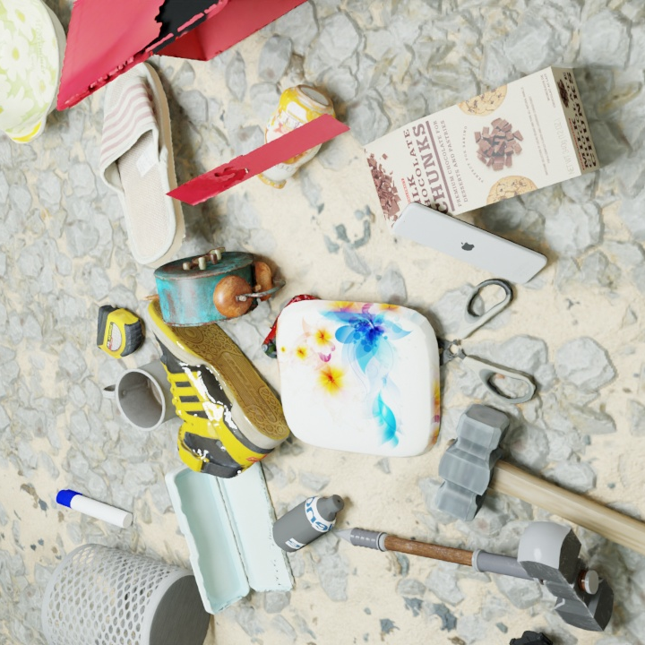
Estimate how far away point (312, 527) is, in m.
0.980
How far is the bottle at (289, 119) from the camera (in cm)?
88.0
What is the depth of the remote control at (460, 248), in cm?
78.2
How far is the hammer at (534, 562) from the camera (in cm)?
89.4
